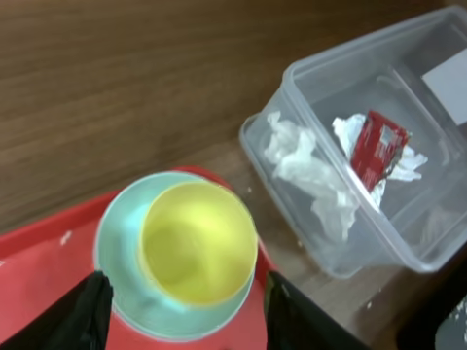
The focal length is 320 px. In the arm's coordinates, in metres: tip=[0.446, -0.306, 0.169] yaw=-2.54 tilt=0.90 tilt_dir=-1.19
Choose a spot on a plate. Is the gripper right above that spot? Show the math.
Plate: at (118, 267)
Going straight down, the gripper lands at: (133, 301)
Gap right in the image ~ -0.012 m
Gap up in the image ~ 0.022 m
Image right, in the arm's axes = (cos(yaw), sin(yaw)) = (cos(-2.54), sin(-2.54)) = (-0.824, -0.566)
Image up, in the arm's axes = (-sin(yaw), cos(yaw)) = (0.566, -0.824)
Move = gap right * image right + gap up * image up = -0.012 * (-0.824, -0.566) + 0.022 * (0.566, -0.824) = (0.022, -0.011) m
Goal = tip + move = (0.446, -0.306) + (0.022, -0.011) = (0.468, -0.317) m
Distance to move = sqrt(0.022**2 + (-0.011)**2) = 0.025 m
Lined up (within 0.02 m)? 0.025 >= 0.02, so no
